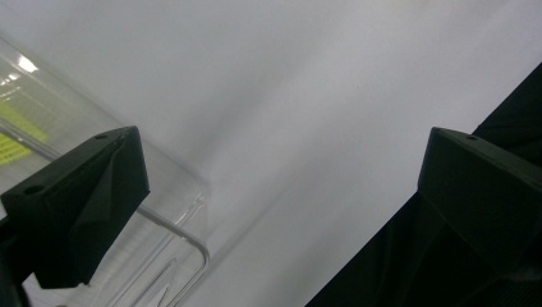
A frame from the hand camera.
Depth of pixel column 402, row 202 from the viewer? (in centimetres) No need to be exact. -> That's 23cm.
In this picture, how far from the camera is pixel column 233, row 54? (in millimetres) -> It's about 170mm away.
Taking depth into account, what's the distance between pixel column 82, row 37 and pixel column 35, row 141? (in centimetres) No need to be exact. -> They're about 7cm apart.
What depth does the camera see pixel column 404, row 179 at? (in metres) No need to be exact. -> Looks like 0.22m.
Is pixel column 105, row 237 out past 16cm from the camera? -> no
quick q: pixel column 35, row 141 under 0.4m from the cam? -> yes
